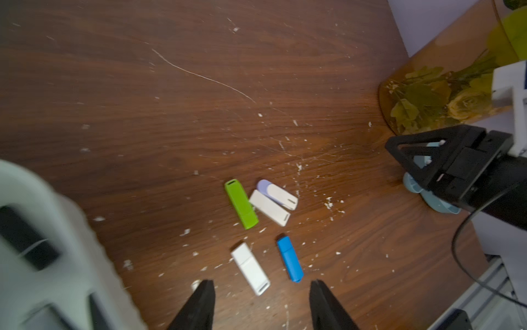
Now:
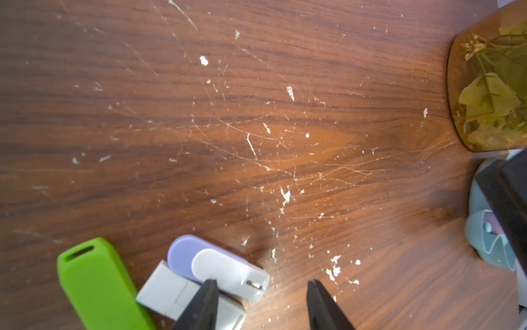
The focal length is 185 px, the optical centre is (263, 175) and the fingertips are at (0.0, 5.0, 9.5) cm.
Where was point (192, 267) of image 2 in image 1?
[267, 191]
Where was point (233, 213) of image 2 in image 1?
[278, 173]
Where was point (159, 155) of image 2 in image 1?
[249, 151]
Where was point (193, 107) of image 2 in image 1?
[258, 132]
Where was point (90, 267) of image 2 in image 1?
[235, 187]
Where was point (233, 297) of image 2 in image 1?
[283, 206]
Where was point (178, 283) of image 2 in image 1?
[262, 197]
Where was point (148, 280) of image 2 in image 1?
[251, 195]
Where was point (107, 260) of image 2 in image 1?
[239, 185]
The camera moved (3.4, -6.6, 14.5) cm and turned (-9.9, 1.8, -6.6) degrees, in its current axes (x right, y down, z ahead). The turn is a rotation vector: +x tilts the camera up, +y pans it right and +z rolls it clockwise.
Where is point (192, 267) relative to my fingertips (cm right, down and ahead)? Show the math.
In image 1: (267, 191)
Lens distortion: small
Corrected for the turn = (267, 191) rotated by (9.9, -1.8, 6.6) degrees = (261, 159)
Shift in y = 159 - 267 = -108 px
Pixels from centre = 159 - 175 = -16 px
Depth = (focal length × move down - pixels from centre × move ahead) / shift = (185 × (-6.6) - (-16) × 14.5) / (-108) = (-1221 - (-232)) / (-108) = -989 / (-108) = 9.2 cm
Right of the camera ≈ -3.5 cm
Down from the camera ≈ 4.3 cm
Offset = (right, down, depth) - fingertips = (-3.5, 4.3, 9.2) - (0.0, 5.0, 9.5) = (-3.5, -0.7, -0.3) cm
Would closing now pinch that exact spot? maybe
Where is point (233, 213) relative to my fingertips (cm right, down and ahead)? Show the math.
In image 1: (278, 173)
Lens distortion: small
Corrected for the turn = (278, 173) rotated by (9.9, -1.8, 6.6) degrees = (274, 142)
Shift in y = 142 - 213 = -71 px
Pixels from centre = 142 - 175 = -33 px
Depth = (focal length × move down - pixels from centre × move ahead) / shift = (185 × (-6.6) - (-33) × 14.5) / (-71) = (-1221 - (-478.5)) / (-71) = -742.5 / (-71) = 10.5 cm
Right of the camera ≈ -1.7 cm
Down from the camera ≈ 2.0 cm
Offset = (right, down, depth) - fingertips = (-1.7, 2.0, 10.5) - (0.0, 5.0, 9.5) = (-1.7, -3.0, 1.0) cm
Would closing now pinch that exact spot? no
